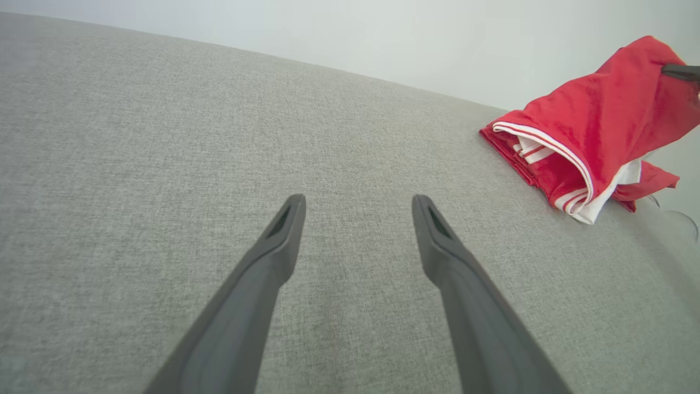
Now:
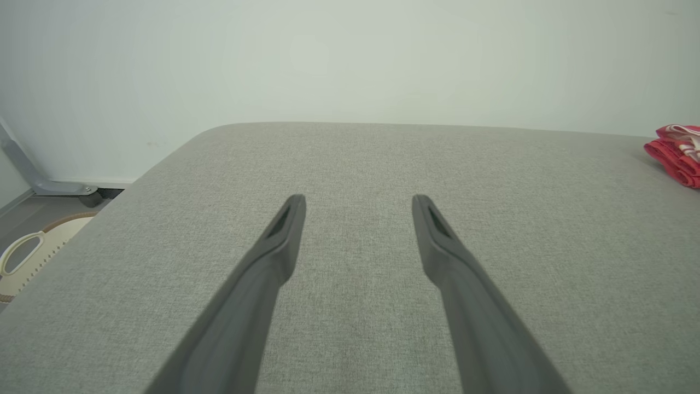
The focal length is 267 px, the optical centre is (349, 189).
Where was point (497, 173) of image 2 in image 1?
[367, 146]
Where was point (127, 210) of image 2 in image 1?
out of view
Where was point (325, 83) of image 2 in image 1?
out of view
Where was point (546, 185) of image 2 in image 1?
[428, 169]
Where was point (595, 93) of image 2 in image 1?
[485, 61]
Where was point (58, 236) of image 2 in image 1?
out of view
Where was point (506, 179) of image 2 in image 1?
[378, 156]
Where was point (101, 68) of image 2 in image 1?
out of view
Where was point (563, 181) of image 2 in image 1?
[448, 164]
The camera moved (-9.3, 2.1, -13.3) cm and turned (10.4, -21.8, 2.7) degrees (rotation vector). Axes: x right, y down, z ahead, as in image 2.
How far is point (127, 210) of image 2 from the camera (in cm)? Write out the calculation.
Match in image 1: out of view, so can't triangulate
Estimated depth ≈ 29.9 cm
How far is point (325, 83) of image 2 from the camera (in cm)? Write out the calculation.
Match in image 1: out of view, so can't triangulate
Estimated depth ≈ 61.4 cm
